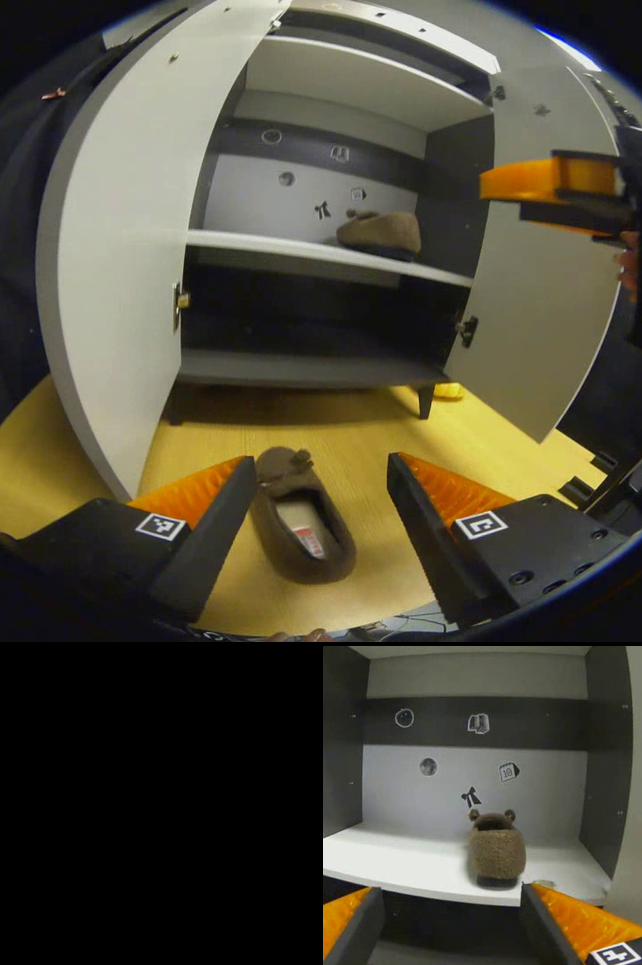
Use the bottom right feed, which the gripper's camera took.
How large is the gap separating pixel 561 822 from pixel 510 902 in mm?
297

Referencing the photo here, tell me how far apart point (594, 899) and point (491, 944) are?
256mm

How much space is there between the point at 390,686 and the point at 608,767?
0.499 metres

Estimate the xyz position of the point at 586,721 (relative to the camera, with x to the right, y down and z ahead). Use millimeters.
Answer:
(222, -188, 544)

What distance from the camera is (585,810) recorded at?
55.9 cm

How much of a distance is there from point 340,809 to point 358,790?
0.085 metres

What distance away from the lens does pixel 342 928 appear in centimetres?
10.3

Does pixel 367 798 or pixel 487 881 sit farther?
pixel 367 798

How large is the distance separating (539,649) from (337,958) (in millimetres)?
625

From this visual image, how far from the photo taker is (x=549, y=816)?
1.932ft

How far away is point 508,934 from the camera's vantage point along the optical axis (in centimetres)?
51.8

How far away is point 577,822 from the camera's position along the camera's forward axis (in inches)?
23.01

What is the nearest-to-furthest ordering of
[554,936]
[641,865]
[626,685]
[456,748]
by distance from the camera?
1. [554,936]
2. [641,865]
3. [626,685]
4. [456,748]

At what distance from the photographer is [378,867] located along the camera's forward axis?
395 millimetres

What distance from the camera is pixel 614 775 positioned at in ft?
1.304

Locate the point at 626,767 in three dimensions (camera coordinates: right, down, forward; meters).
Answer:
(0.200, -0.051, 0.353)

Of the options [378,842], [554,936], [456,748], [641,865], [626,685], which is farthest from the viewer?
[456,748]

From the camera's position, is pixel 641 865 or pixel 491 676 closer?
pixel 641 865

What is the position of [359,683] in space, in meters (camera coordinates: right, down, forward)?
(-0.273, -0.305, 0.534)

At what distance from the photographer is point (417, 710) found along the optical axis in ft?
1.879

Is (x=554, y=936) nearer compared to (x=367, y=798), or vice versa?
(x=554, y=936)

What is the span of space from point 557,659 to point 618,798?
14.72 inches

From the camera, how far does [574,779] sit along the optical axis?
22.38 inches
